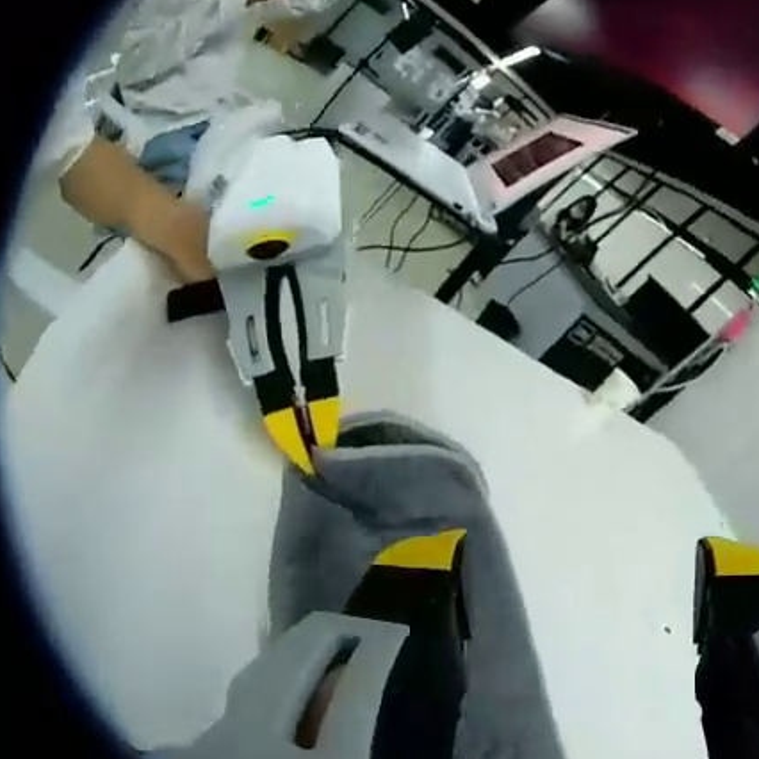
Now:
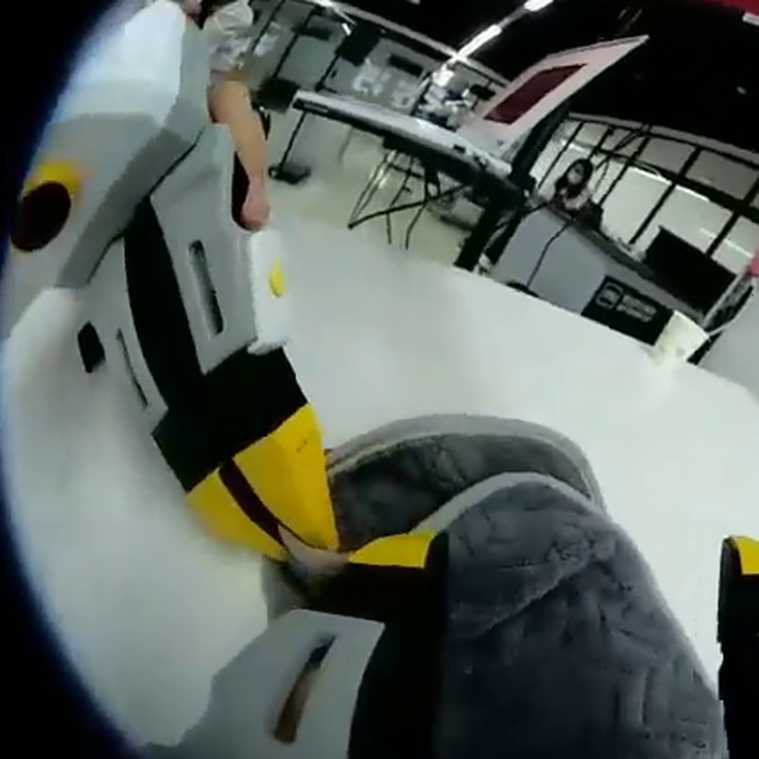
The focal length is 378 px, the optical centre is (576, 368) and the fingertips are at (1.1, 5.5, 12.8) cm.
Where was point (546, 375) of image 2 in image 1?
[484, 404]
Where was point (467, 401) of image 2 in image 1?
[411, 402]
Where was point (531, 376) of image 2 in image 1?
[470, 400]
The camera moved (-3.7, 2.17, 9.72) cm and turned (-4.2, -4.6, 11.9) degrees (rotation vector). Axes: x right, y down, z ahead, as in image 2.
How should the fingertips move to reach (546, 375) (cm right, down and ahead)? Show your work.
In image 1: (484, 404)
Lens distortion: too large to triangulate
Estimated depth ≈ 33.3 cm
Right of the camera = (x − centre x) × depth / focal length = (546 − 576) × 33.3 / 378 = -2.6 cm
Down from the camera = (y − centre y) × depth / focal length = (375 − 368) × 33.3 / 378 = 0.6 cm
Offset = (right, down, depth) − fingertips = (-2.6, 0.6, 33.3) − (1.1, 5.5, 12.8) = (-3.7, -4.9, 20.5) cm
Between the fingers? no
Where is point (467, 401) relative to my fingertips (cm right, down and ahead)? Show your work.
In image 1: (411, 402)
Lens distortion: too large to triangulate
Estimated depth ≈ 23.5 cm
Right of the camera ≈ -7.0 cm
Down from the camera ≈ 2.2 cm
Offset = (right, down, depth) − fingertips = (-7.0, 2.2, 23.5) − (1.1, 5.5, 12.8) = (-8.1, -3.3, 10.7) cm
Between the fingers? no
